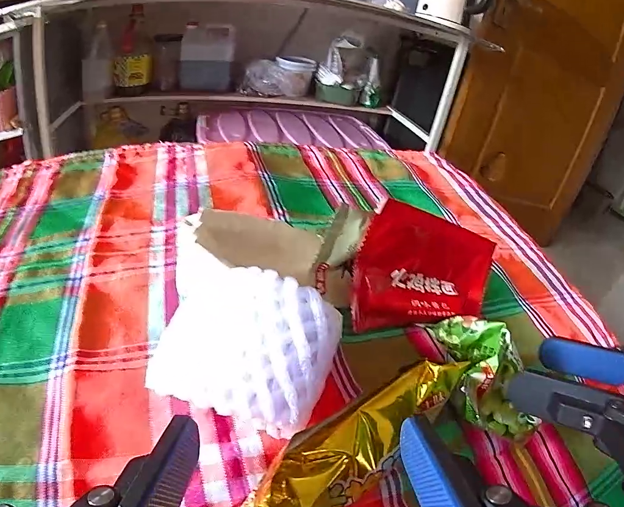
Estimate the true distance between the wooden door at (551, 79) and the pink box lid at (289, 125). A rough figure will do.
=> About 36 inches.
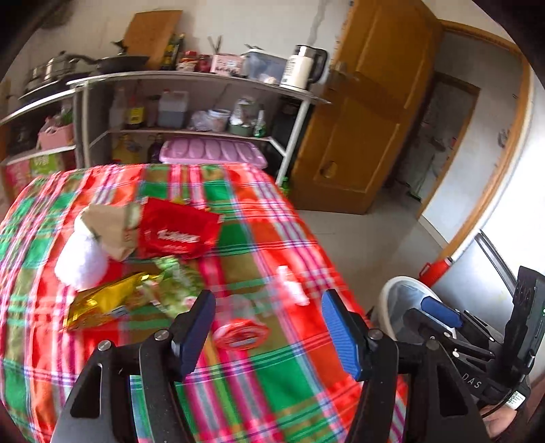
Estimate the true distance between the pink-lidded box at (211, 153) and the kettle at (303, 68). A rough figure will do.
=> About 24 inches.
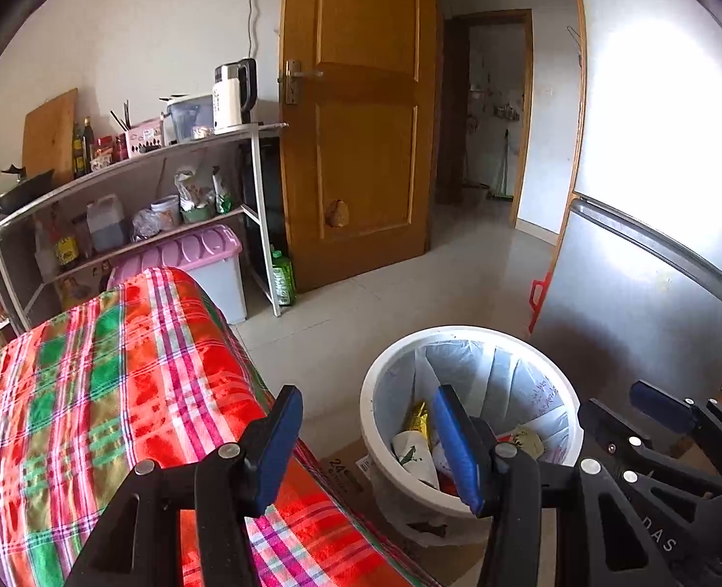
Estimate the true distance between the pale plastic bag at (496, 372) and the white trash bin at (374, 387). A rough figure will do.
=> About 7 inches.
